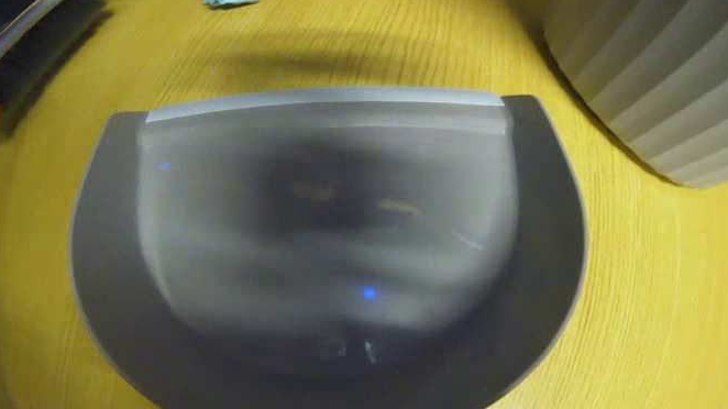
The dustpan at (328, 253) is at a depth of 14.0 cm.
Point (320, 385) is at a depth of 11.8 cm.
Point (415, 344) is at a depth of 13.1 cm.
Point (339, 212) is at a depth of 14.5 cm.
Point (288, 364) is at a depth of 12.5 cm.
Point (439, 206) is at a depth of 14.9 cm.
